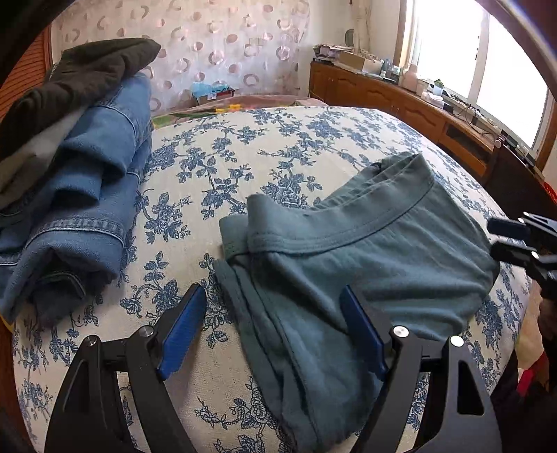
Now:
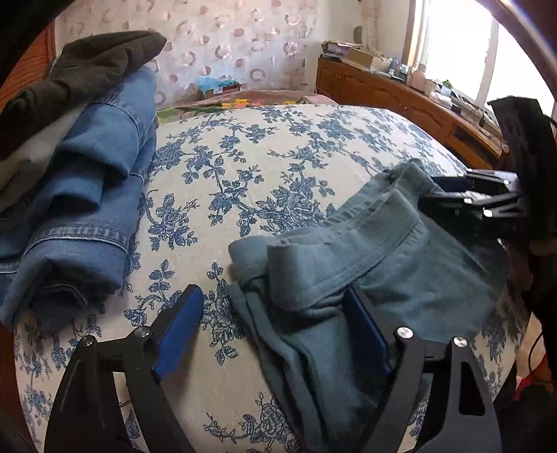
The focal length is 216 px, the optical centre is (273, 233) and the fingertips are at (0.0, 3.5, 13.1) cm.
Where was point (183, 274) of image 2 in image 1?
[177, 265]
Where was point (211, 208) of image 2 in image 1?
[203, 203]
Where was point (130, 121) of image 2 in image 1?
[127, 123]
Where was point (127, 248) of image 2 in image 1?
[124, 240]
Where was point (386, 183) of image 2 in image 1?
[373, 175]
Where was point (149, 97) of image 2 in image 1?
[145, 102]
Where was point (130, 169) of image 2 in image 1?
[127, 167]
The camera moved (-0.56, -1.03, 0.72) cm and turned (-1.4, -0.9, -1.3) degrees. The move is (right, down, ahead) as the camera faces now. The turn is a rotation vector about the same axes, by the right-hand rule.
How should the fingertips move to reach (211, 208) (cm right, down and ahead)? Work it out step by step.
Same point in image 1: (203, 203)
Lens distortion: small
Corrected for the turn = (203, 203) rotated by (1.4, 0.9, 1.3) degrees = (207, 196)
Shift in y = 196 − 208 = -12 px
Pixels from centre = 196 − 233 = -37 px
Depth = (focal length × move down − pixels from centre × move ahead) ÷ shift = (216 × (-1.03) − (-37) × 0.72) ÷ (-12) = (-222.48 − (-26.64)) ÷ (-12) = -195.84 ÷ (-12) = 16.3 cm
Right of the camera ≈ -4.8 cm
Down from the camera ≈ -2.0 cm
Offset = (right, down, depth) − fingertips = (-4.8, -2.0, 16.3) − (0.0, 3.5, 13.1) = (-4.8, -5.5, 3.2) cm
If I closed now, would that point be between the fingertips? no
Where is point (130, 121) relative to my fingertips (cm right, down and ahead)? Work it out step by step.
Same point in image 1: (127, 123)
Lens distortion: too large to triangulate
Depth ≈ 12.1 cm
Right of the camera ≈ -10.9 cm
Down from the camera ≈ -8.6 cm
Offset = (right, down, depth) − fingertips = (-10.9, -8.6, 12.1) − (0.0, 3.5, 13.1) = (-10.9, -12.1, -1.0) cm
If I closed now, would that point be between the fingertips? no
